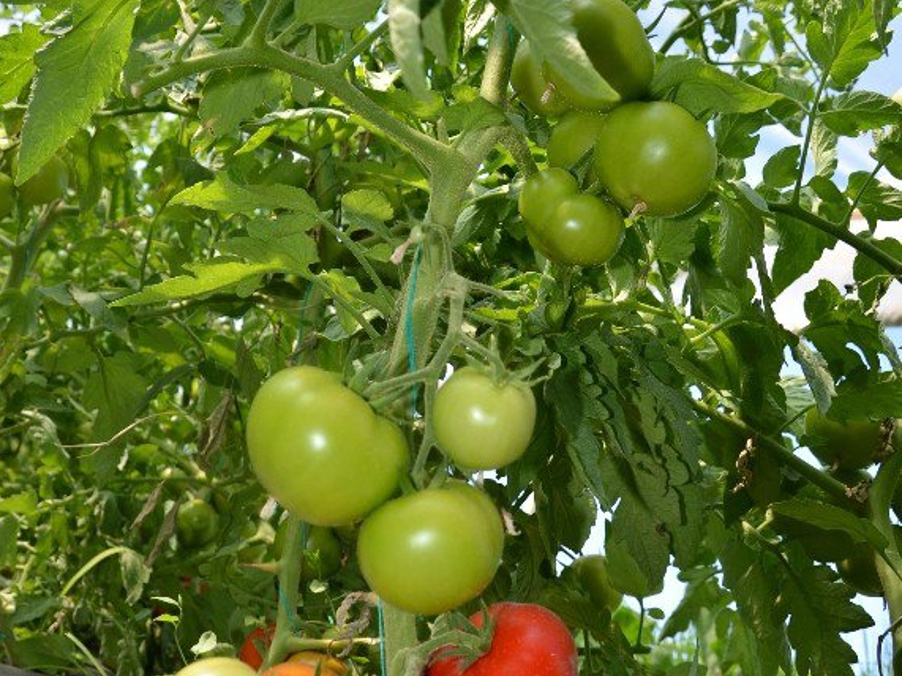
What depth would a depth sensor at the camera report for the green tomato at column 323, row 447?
694 mm from the camera.
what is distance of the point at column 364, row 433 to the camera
704 mm from the camera.
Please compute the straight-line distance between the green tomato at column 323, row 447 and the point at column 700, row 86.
Straight line: 266 mm.
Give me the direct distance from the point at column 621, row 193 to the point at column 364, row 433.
176 mm or so.
